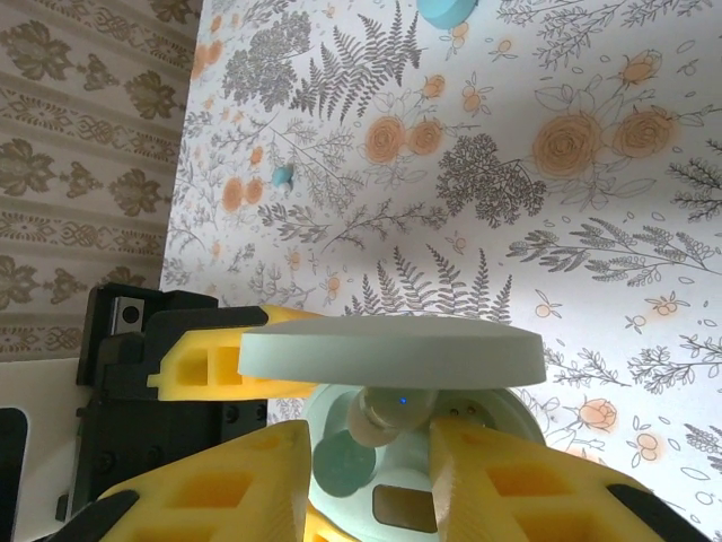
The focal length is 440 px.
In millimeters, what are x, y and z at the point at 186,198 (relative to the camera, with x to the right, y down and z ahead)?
(-231, -94, 572)

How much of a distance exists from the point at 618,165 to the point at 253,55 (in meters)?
0.414

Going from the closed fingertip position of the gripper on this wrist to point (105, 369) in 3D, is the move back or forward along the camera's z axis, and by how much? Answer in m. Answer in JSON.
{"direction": "forward", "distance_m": 0.038}

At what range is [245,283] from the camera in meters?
0.474

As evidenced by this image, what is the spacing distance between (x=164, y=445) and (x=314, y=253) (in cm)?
27.6

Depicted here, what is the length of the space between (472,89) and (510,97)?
0.032m

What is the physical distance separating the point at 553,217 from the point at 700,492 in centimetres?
16.3

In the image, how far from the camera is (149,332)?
0.420 ft

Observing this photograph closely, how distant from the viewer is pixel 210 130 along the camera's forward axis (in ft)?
1.799

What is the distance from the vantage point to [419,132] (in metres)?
0.346

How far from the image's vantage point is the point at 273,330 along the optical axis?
83 millimetres

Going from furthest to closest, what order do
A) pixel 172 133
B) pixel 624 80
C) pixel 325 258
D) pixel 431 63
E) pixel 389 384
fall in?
pixel 172 133 → pixel 325 258 → pixel 431 63 → pixel 624 80 → pixel 389 384

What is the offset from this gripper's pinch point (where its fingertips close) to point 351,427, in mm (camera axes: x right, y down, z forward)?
(-4, -1, 5)

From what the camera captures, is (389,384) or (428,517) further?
(428,517)

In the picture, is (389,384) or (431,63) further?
(431,63)

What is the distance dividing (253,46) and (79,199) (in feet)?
1.013

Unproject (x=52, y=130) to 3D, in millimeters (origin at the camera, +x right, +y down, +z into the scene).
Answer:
(-393, -176, 548)

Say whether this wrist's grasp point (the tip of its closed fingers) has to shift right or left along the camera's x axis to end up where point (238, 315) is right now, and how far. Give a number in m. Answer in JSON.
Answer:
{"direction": "left", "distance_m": 0.036}

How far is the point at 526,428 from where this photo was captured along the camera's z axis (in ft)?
0.302

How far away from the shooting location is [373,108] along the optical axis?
1.239ft

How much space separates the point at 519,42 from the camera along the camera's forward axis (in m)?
0.298

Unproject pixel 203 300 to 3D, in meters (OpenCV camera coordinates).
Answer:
(-0.062, 0.012, 0.168)

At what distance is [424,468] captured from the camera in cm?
9.4

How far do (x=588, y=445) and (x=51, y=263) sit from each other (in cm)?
63.1

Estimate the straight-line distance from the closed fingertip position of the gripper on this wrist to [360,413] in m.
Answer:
0.006

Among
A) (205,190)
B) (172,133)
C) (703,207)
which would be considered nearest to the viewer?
(703,207)

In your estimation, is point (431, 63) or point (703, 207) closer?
point (703, 207)
